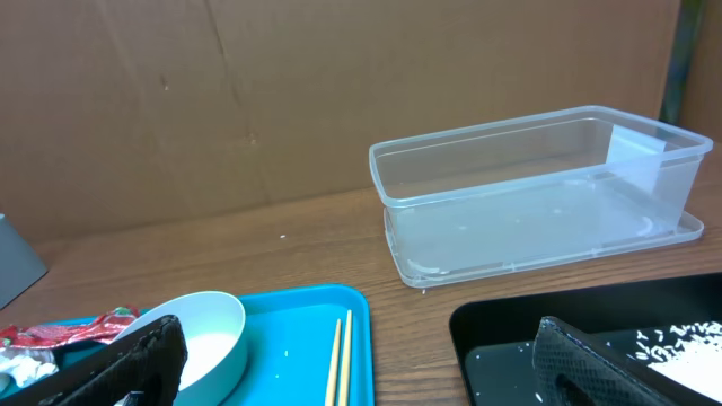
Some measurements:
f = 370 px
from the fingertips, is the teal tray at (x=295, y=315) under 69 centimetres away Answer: yes
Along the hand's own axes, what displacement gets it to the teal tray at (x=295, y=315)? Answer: left 6.5 centimetres, down 18.9 centimetres, forward 21.8 centimetres
